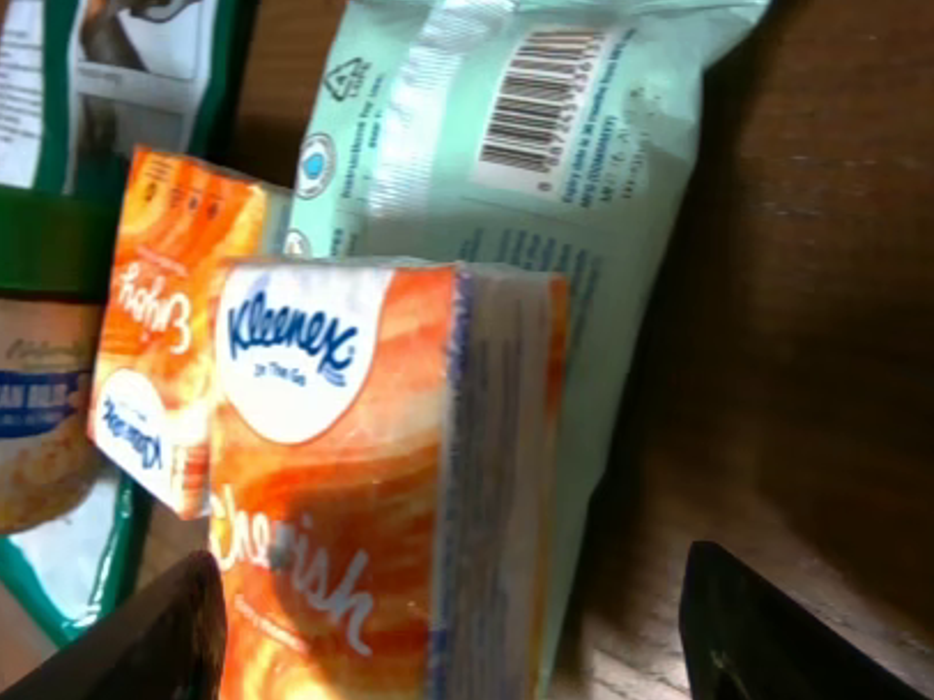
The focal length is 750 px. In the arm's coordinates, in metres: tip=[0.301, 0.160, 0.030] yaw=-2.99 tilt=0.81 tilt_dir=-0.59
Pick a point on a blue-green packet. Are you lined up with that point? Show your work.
Blue-green packet: at (500, 146)
Going straight down, the gripper lands at: (437, 615)
Offset right in the picture: about -0.003 m
Offset up in the picture: about 0.067 m
Picture right, in the arm's axes = (cos(yaw), sin(yaw)) = (cos(-2.99), sin(-2.99)) = (-0.989, -0.151)
Picture up, in the arm's axes = (-sin(yaw), cos(yaw)) = (0.151, -0.989)
Move = offset right * picture right + offset up * picture up = -0.003 * (-0.989, -0.151) + 0.067 * (0.151, -0.989) = (0.013, -0.066) m
New position = tip + move = (0.301, 0.160) + (0.013, -0.066) = (0.314, 0.094) m
Distance to move = sqrt(0.013^2 + (-0.066)^2) = 0.067 m
Lined up (within 0.02 m)? 0.067 >= 0.02, so no
